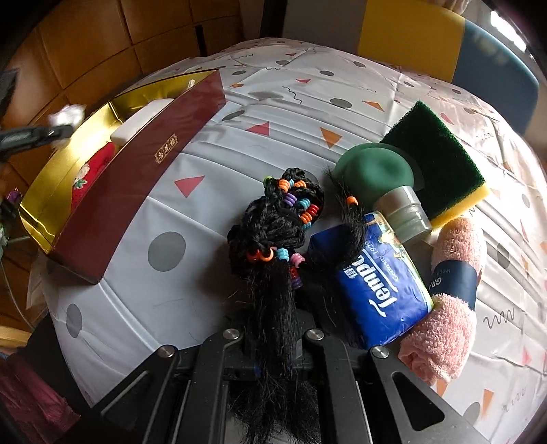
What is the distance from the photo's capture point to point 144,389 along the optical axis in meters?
0.049

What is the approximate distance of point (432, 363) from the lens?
68 millimetres

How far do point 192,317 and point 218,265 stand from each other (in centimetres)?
3.7

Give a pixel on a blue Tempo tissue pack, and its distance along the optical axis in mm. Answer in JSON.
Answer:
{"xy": [379, 283], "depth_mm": 95}

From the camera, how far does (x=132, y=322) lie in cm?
11.0

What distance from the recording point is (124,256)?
13.3 centimetres

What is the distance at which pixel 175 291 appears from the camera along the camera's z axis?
12.2cm

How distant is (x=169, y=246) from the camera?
0.136 metres

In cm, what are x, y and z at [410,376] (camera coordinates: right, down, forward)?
(5.2, 5.1, 5.2)

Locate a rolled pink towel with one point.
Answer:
(451, 290)

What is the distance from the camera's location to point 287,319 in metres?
0.090

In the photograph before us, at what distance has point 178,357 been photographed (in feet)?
0.222

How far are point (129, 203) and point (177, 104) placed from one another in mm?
102

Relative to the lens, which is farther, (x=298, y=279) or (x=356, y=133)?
(x=356, y=133)

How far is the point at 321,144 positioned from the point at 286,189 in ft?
0.277

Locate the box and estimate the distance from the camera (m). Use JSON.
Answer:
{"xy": [137, 170], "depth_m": 0.138}

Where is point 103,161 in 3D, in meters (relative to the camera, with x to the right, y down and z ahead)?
(-0.174, -0.079, 0.154)

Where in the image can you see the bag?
(67, 114)

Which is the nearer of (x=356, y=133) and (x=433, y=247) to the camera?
(x=433, y=247)

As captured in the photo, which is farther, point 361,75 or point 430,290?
point 361,75

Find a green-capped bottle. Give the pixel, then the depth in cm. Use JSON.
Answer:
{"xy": [379, 184], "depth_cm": 12.3}

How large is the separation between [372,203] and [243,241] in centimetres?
8.6
